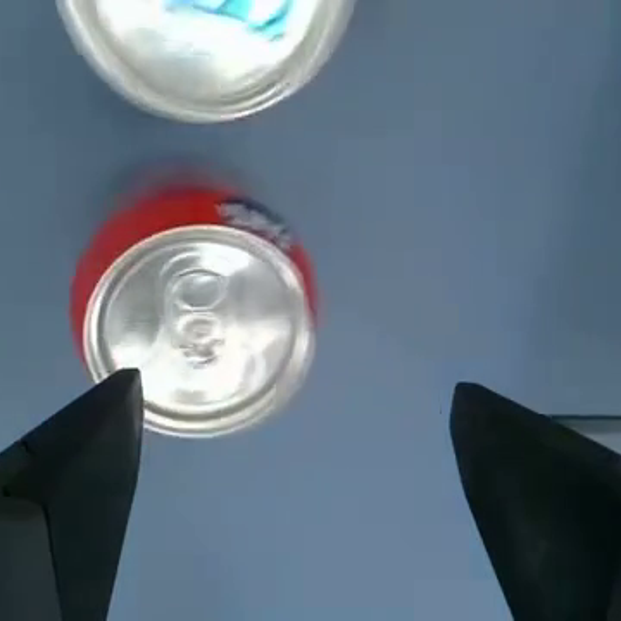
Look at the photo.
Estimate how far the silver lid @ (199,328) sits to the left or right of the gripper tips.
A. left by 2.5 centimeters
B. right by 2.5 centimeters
A.
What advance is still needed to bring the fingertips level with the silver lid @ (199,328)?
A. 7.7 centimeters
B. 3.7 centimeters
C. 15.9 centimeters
B.
